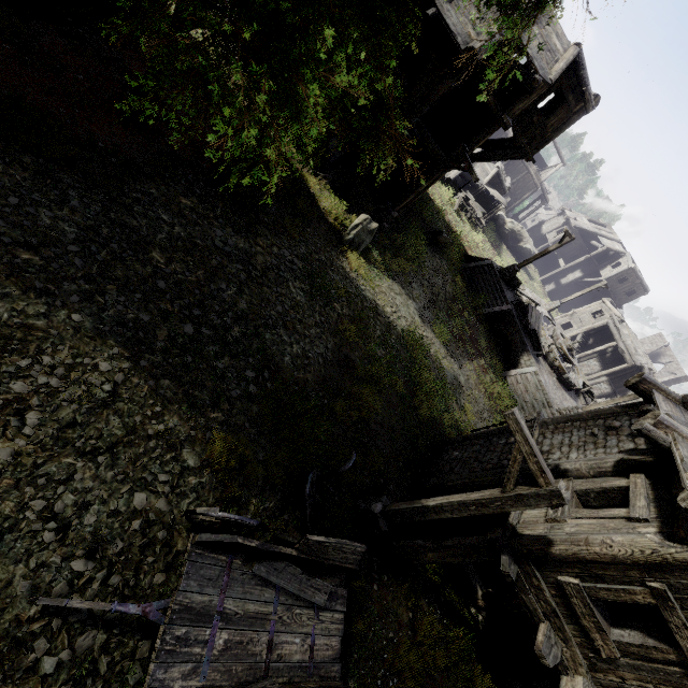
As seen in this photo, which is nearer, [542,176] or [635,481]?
[635,481]

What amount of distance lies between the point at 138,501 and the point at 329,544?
116 inches

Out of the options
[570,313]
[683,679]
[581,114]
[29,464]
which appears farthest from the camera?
[570,313]

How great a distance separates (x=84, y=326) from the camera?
5.61 metres

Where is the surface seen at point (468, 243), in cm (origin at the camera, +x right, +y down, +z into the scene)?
(1006, -814, 2788)

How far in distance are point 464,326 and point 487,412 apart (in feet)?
17.2

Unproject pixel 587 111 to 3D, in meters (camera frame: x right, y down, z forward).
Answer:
(10.48, -10.02, 14.81)

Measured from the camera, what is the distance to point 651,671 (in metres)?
5.43

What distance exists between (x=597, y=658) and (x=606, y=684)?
1.64ft

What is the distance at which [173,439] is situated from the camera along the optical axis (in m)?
5.77

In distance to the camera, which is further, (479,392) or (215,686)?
(479,392)

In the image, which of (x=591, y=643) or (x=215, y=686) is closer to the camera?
(x=215, y=686)

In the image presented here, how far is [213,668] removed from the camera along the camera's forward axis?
4078 mm

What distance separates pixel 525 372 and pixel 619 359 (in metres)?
20.7

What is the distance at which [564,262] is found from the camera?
4388 cm

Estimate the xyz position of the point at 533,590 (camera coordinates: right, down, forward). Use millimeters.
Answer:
(3432, 4463, 6223)

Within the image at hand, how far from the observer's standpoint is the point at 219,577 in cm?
454

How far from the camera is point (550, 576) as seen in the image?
608cm

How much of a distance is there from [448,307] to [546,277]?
101ft

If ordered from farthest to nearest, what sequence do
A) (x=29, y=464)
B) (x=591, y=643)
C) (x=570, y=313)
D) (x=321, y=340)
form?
(x=570, y=313) → (x=321, y=340) → (x=591, y=643) → (x=29, y=464)

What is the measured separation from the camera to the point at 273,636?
4730mm

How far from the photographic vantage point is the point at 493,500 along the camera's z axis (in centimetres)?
577

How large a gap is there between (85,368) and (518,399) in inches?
823
